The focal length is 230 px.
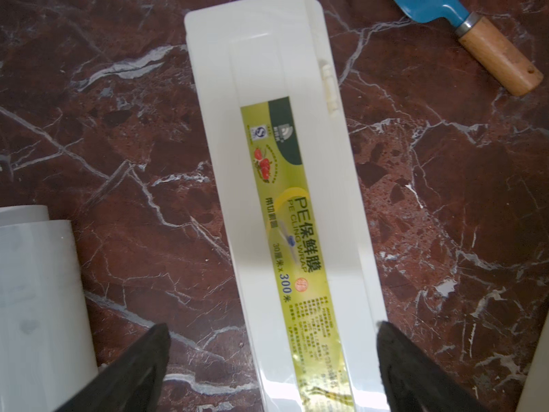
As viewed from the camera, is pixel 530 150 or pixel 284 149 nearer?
pixel 284 149

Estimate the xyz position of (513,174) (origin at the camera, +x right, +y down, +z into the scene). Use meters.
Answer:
(0.240, -0.029, 0.235)

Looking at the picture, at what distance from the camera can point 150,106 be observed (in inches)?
8.79

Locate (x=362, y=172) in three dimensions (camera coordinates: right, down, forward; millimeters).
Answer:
(87, -31, 230)

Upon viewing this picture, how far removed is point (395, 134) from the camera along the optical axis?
23.1cm

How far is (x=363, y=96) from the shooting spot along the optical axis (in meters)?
0.230

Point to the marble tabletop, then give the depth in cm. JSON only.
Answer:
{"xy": [121, 142], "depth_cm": 22.2}

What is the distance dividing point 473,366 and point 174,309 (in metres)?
0.301

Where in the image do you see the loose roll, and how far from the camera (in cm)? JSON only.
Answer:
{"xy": [21, 303], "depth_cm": 16.5}

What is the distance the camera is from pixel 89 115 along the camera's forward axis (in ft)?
0.726

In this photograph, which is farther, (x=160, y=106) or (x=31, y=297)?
(x=160, y=106)

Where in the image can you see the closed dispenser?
(285, 214)

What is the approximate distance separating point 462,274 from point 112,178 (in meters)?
0.356

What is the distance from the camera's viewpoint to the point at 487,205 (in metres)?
0.234

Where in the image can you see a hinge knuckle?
[330, 89]

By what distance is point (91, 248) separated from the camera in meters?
0.221

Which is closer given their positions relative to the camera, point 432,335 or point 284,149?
point 284,149

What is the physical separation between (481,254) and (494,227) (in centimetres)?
2.9

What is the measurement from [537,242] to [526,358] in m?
0.109

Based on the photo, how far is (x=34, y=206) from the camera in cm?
18.7

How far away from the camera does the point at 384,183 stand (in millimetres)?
231
